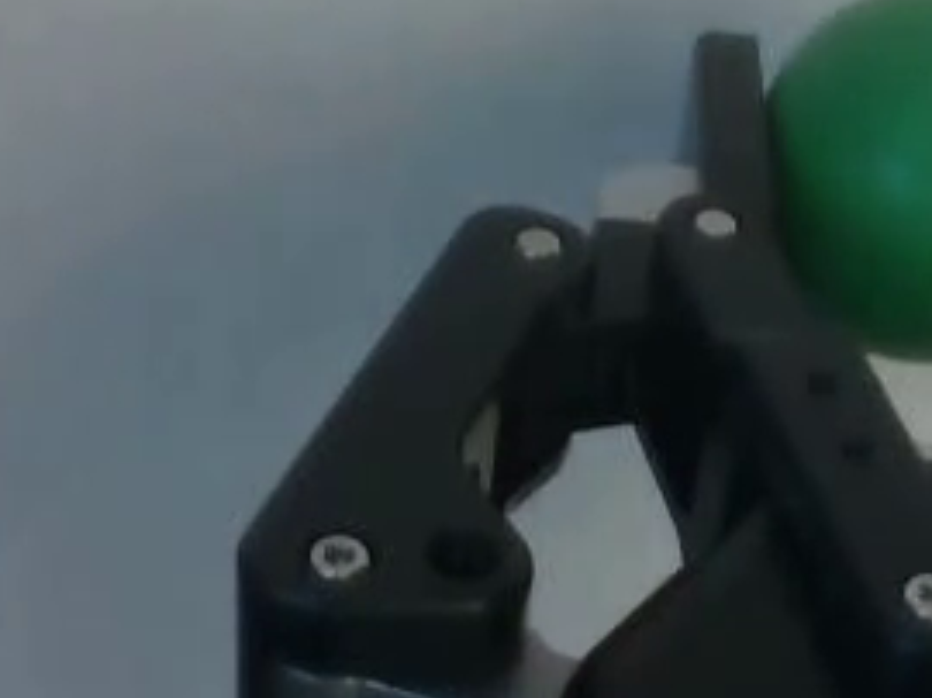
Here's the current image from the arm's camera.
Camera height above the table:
28.2 centimeters
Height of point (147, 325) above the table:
0.0 centimeters
